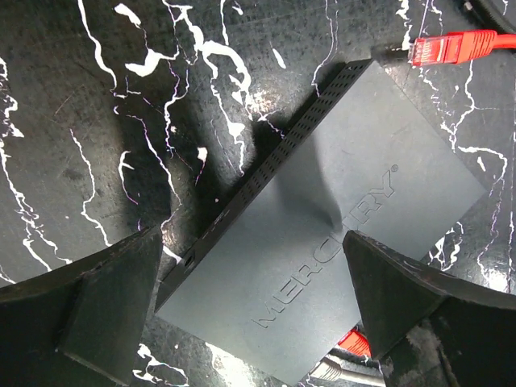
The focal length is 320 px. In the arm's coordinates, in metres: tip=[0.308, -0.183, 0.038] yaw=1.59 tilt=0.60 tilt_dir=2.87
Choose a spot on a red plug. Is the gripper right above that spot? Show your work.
Red plug: pixel (455, 47)
Going straight down, the gripper lands at: (254, 236)
Gap right in the image: about 0.093 m
Gap up in the image: about 0.086 m
Image right, in the arm's axes = (cos(yaw), sin(yaw)) = (cos(1.59), sin(1.59)) = (-0.019, 1.000)
Image up, in the arm's axes = (-sin(yaw), cos(yaw)) = (-1.000, -0.019)
Move = gap right * image right + gap up * image up = 0.093 * (-0.019, 1.000) + 0.086 * (-1.000, -0.019) = (-0.088, 0.091) m
Target = tip + move = (0.308, -0.183) + (-0.088, 0.091) = (0.220, -0.092) m
Length of the move = sqrt((-0.088)^2 + 0.091^2) = 0.127 m
Lined up (within 0.02 m)? 0.127 >= 0.02, so no
